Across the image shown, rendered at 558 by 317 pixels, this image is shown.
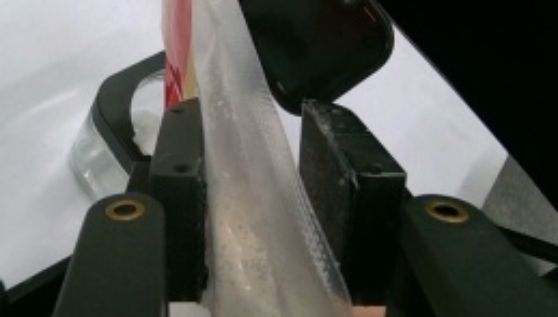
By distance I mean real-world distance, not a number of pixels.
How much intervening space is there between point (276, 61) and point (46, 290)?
0.19m

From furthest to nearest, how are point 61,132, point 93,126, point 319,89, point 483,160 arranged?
1. point 483,160
2. point 61,132
3. point 319,89
4. point 93,126

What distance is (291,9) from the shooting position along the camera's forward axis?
0.22 metres

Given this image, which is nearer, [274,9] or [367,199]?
[367,199]

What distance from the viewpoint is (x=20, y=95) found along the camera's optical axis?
26.3 centimetres

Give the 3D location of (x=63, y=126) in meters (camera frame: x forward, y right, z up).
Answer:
(0.271, -0.132, 0.020)

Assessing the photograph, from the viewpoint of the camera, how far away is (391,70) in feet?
1.50

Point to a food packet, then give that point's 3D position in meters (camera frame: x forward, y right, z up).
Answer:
(242, 197), at (0.085, -0.007, -0.007)

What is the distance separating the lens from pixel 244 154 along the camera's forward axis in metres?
0.09

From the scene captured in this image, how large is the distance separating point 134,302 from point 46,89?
259 millimetres

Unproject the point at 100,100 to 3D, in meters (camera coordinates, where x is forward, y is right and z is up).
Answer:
(0.206, -0.083, 0.027)

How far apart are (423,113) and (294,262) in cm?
40.3

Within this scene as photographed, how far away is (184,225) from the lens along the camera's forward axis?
3.14 inches

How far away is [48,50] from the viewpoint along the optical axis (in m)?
0.28

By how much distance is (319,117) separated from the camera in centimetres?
10.2

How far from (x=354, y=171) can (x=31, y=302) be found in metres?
0.06

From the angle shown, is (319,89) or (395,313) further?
(319,89)

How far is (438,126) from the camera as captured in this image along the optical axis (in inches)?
18.19
